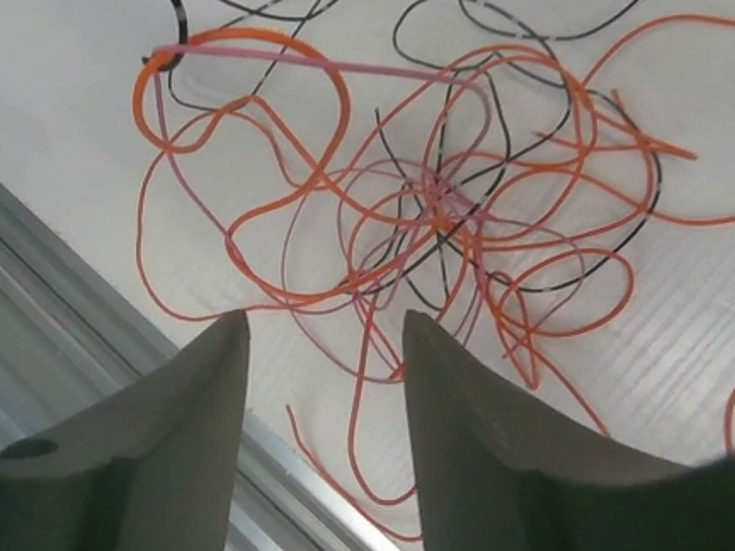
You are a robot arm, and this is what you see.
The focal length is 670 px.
the surface at x=609, y=247 z distance from camera ... 28.0 cm
depth to the surface at x=540, y=203 ... 28.8 cm
the surface at x=257, y=465 depth estimate ... 32.4 cm
proximity winner the surface at x=436, y=344 vs the surface at x=349, y=412 ... the surface at x=436, y=344
lens-to-surface at x=245, y=34 distance ... 33.3 cm
the surface at x=317, y=79 depth estimate ... 32.0 cm
